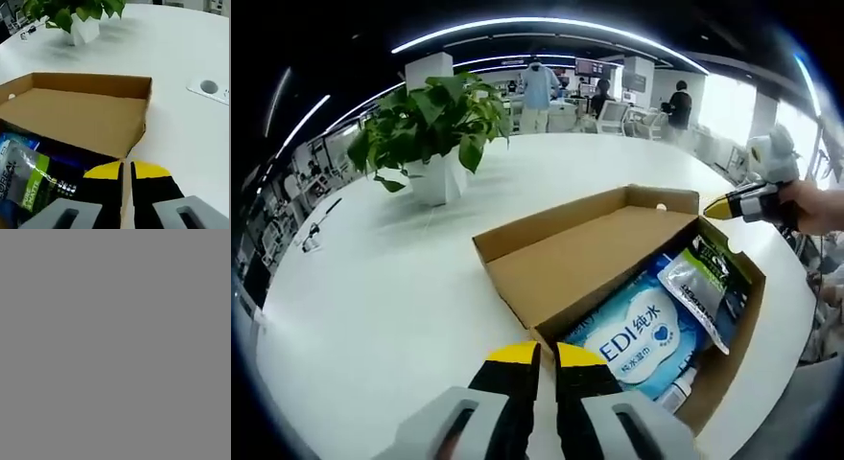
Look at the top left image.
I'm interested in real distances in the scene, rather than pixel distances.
how far point (x=5, y=72) from point (x=77, y=65)
Roughly is fine. Reply in plain English.
Around 0.42 m, point to point.
How far apart are point (x=189, y=31) and point (x=172, y=58) in real space, point to point? Roughly is fine. Reply in plain English.
approx 0.20 m
What is the Euclidean distance between point (x=189, y=148) and point (x=198, y=188)? Roughly is fine. Reply in plain English.
About 0.07 m apart.
what is distance of point (x=77, y=65) to the camera
Roughly is fine. Reply in plain English.
It's about 0.42 m away.
Give the depth of point (x=189, y=31) relative to the camera. Roughly is fine. Reply in plain English.
That's 0.43 m.
